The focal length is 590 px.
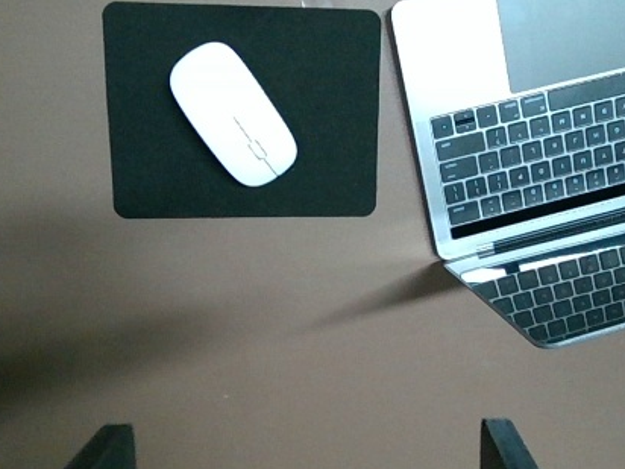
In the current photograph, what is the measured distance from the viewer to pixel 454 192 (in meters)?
0.475

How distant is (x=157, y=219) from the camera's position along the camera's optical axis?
18.57 inches

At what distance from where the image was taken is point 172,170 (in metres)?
0.463

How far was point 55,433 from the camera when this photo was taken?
1.674 ft

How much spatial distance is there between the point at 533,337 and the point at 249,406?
28.8 centimetres

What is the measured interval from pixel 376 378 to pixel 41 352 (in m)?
0.279

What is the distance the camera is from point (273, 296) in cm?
49.4

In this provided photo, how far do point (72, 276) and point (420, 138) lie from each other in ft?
0.978

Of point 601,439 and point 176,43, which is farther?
point 601,439

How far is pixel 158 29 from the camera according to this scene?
1.432ft

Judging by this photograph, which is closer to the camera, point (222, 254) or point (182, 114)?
point (182, 114)

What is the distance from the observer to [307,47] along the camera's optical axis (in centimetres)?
44.6

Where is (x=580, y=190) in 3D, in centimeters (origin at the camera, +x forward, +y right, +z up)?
(48.2, 22.6, 3.7)

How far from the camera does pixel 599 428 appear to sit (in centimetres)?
55.0

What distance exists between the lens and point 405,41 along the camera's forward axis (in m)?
0.442

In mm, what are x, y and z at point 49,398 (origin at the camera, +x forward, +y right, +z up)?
(503, -217, -135)

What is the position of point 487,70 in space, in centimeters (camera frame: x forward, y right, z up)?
(45.2, 13.8, 12.9)

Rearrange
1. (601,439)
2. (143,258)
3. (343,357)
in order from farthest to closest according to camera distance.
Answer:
(601,439) → (343,357) → (143,258)

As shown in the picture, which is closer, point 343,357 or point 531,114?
point 531,114

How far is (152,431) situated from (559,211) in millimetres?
394

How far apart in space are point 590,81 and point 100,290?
1.413 ft

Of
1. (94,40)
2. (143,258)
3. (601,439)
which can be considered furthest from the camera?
(601,439)

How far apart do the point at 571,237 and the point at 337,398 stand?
245 mm
